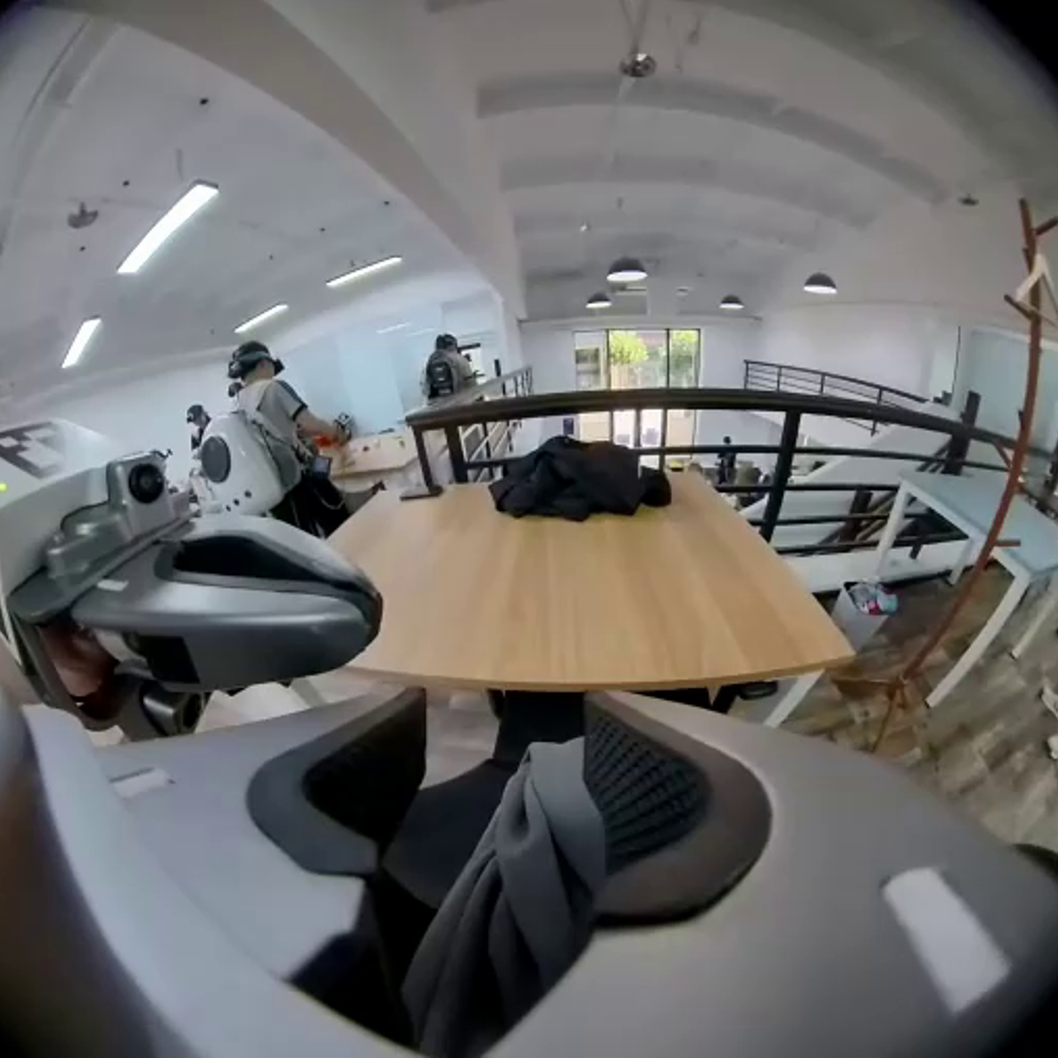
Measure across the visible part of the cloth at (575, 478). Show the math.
True size: about 47.6 cm
Edge pixels: (507, 474), (668, 485)
Apparent size = sqrt((668 - 507)^2 + (485 - 474)^2) = 161 px
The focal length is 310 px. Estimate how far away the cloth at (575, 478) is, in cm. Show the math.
Depth = focal length * true size / apparent size = 310 * 47.6 / 161 = 91.7 cm
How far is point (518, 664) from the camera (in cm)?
47.8
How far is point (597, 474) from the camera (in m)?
0.825
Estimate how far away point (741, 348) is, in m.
5.866
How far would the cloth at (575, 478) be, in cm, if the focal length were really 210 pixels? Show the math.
Depth = focal length * true size / apparent size = 210 * 47.6 / 161 = 62.1 cm
